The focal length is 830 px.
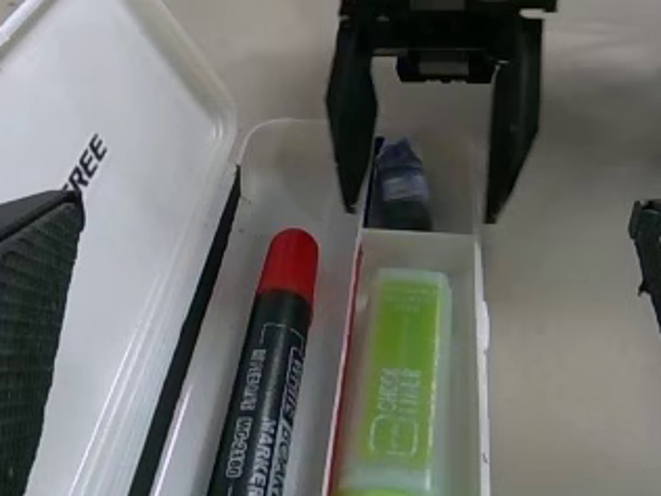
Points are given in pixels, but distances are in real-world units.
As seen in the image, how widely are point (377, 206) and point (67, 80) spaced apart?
114 millimetres

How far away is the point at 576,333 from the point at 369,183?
0.295 ft

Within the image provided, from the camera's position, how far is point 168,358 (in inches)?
9.65

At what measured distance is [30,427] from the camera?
86 mm

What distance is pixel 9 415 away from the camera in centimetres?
7.9

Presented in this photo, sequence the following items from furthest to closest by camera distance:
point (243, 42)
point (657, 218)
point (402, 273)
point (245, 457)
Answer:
point (243, 42), point (402, 273), point (245, 457), point (657, 218)

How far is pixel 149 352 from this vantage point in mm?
244

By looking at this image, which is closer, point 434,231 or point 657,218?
point 657,218

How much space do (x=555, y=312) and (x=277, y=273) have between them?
0.088m

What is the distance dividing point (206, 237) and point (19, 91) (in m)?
0.087

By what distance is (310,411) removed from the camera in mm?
237

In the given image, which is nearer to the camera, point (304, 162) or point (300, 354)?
point (300, 354)

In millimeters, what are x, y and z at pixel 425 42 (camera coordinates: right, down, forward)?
(34, -74, 292)

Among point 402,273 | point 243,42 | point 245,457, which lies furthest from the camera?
point 243,42

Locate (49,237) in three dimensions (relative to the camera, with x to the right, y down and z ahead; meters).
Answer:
(-0.031, -0.001, 0.091)

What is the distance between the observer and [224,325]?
0.852ft

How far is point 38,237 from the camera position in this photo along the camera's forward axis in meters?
0.088

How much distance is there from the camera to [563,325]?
0.848 feet

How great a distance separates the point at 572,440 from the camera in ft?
0.747

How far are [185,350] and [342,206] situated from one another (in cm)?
8.2

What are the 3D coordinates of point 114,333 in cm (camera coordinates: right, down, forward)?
(-6.2, 2.4, 23.7)

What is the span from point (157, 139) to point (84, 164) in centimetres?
4.4
